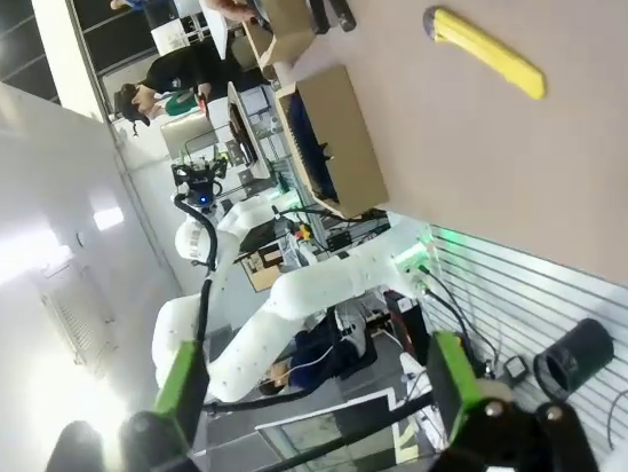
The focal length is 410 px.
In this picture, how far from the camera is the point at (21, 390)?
Depth: 69.6in.
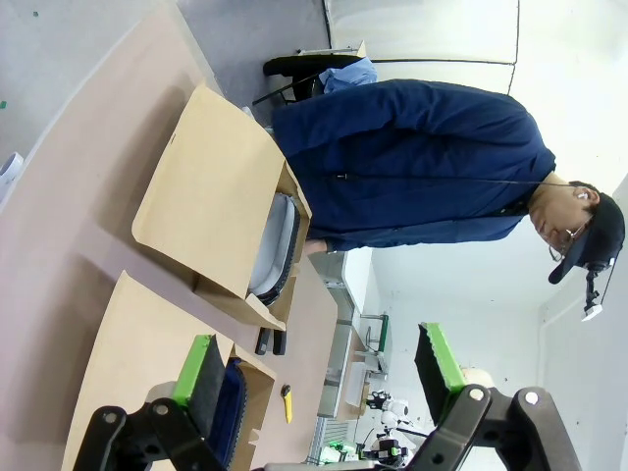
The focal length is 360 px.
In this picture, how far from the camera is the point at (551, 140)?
Depth: 122.6in.
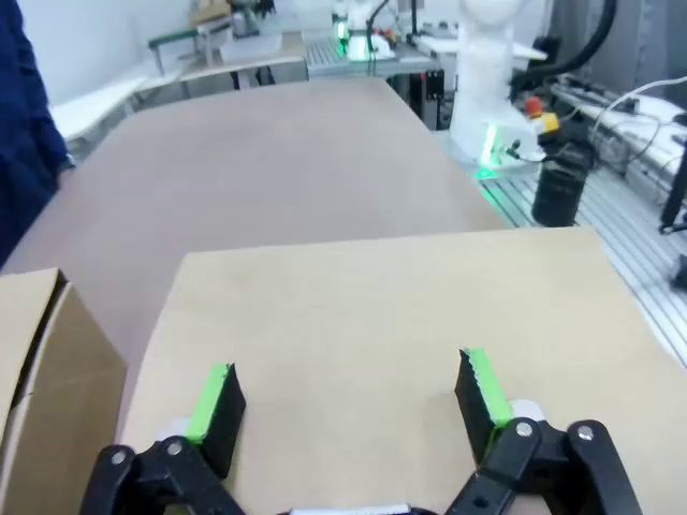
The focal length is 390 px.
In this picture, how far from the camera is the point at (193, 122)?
Depth: 25.1in.
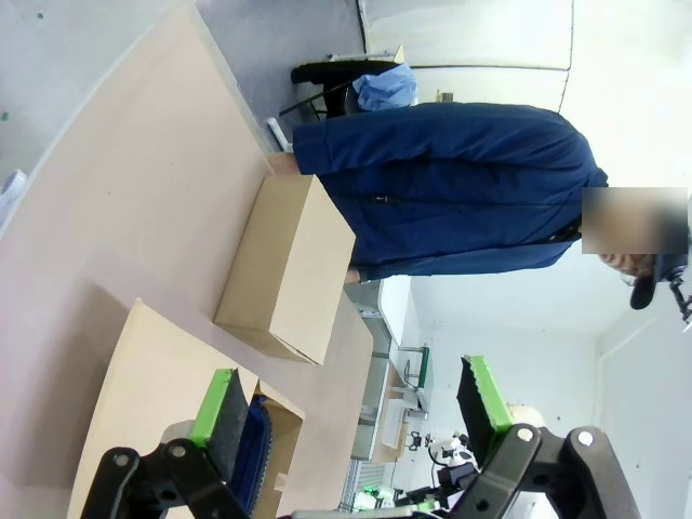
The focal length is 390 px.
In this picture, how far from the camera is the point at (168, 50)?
Depth: 14.3in.
